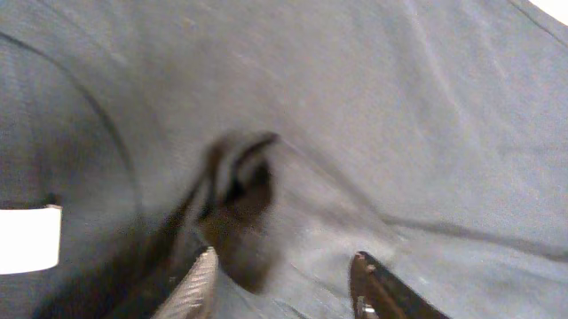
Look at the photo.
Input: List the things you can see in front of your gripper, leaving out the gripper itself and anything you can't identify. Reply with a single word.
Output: Fabric
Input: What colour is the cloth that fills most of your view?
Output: The cloth is grey.
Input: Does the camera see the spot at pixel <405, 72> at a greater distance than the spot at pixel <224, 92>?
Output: Yes.
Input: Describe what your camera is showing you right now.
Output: A rumpled piece of grey fabric fills most of the view, with a dark fold bunched up near the middle. Two dark gripper fingertips reach in from the bottom edge, and a bright white patch sits at the left edge. The image is rather blurry.
